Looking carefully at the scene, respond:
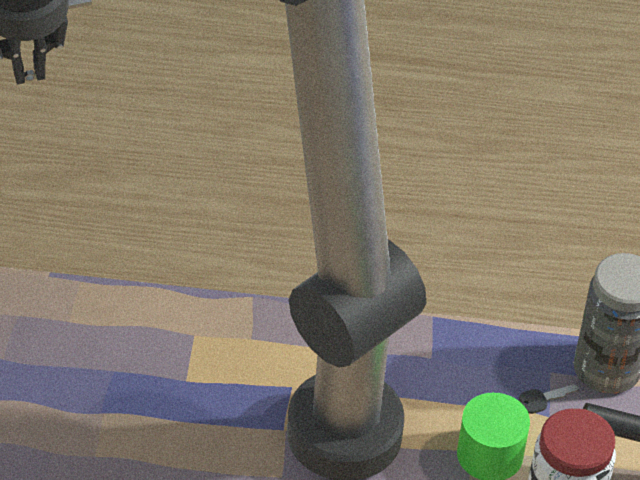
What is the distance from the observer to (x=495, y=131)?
325.7 centimetres

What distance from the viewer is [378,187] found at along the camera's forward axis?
1.923 m

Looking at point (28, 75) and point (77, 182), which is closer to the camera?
point (28, 75)

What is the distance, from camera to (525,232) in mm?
3146

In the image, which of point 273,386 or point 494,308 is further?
point 494,308

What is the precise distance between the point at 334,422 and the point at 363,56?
15.07 inches

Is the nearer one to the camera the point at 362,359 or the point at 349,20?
the point at 349,20

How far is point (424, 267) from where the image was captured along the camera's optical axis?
3099mm

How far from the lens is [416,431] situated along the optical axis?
2.159 m

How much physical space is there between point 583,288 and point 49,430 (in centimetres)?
110.5

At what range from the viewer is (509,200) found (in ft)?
10.431

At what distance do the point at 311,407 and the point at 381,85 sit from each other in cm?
122.7

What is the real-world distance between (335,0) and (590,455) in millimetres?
448

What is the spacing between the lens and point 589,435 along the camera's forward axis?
2.010 m

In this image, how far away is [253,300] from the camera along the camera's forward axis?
7.365ft

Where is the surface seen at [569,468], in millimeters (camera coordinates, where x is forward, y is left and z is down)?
(1993, -197, 181)

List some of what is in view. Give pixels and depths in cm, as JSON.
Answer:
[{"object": "jar", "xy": [574, 447], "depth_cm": 200.2}, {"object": "cylinder", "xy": [493, 436], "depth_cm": 209.9}]

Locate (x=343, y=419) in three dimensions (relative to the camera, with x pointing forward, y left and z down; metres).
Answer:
(2.086, -0.019, 0.149)
